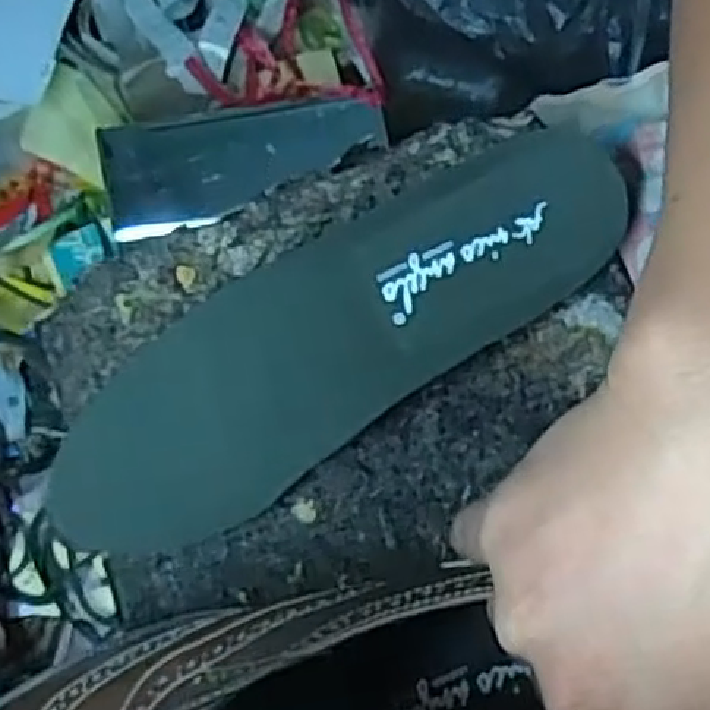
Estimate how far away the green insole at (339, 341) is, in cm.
39.8
